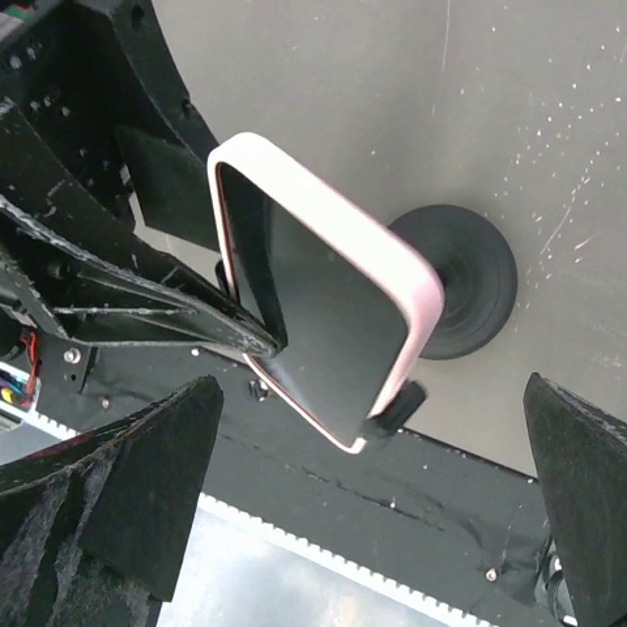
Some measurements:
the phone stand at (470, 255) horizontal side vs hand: Right.
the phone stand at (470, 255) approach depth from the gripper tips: 18.7 centimeters.
